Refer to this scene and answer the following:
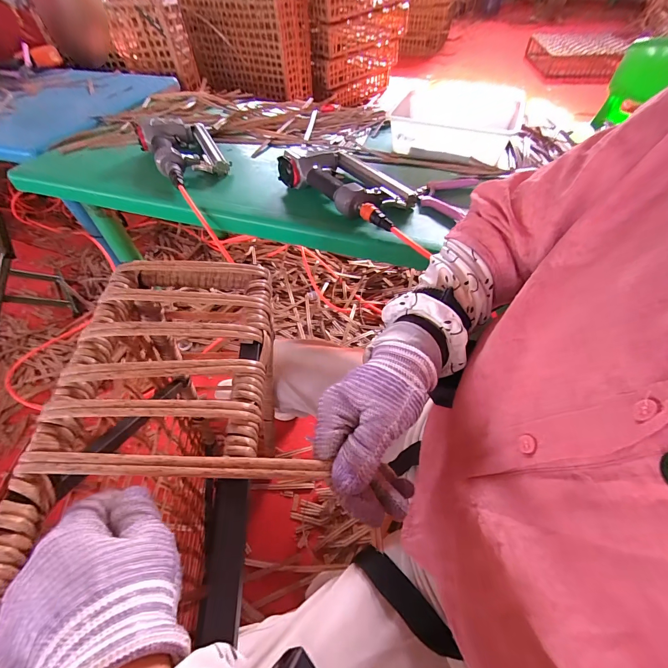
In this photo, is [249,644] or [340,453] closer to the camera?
[340,453]

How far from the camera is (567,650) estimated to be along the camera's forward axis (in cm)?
12.5

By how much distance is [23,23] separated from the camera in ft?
4.837

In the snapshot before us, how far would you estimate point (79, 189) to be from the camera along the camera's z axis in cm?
71.4

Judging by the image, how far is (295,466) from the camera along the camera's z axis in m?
0.199

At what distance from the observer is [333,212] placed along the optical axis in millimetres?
602

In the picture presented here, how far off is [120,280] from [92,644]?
246 mm

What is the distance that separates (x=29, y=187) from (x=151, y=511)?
36.70 inches

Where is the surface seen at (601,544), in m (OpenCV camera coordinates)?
(0.118, 0.093, 0.144)

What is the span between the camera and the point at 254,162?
744mm

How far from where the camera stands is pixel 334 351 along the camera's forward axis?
50.3 cm

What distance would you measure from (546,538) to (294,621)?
328mm

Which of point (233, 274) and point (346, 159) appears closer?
point (233, 274)

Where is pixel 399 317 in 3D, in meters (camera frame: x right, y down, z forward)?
(0.055, -0.014, 0.274)

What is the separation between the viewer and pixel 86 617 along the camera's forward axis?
0.424ft

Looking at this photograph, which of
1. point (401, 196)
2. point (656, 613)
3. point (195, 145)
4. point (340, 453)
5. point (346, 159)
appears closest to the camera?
point (656, 613)

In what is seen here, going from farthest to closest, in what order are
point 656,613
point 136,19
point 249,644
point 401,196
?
point 136,19 → point 401,196 → point 249,644 → point 656,613

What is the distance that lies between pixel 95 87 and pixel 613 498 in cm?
162.3

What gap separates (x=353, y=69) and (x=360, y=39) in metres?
0.144

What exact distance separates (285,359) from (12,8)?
219.0 cm

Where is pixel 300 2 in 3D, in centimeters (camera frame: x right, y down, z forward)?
(-15.8, -154.9, 152.2)

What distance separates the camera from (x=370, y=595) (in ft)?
1.145
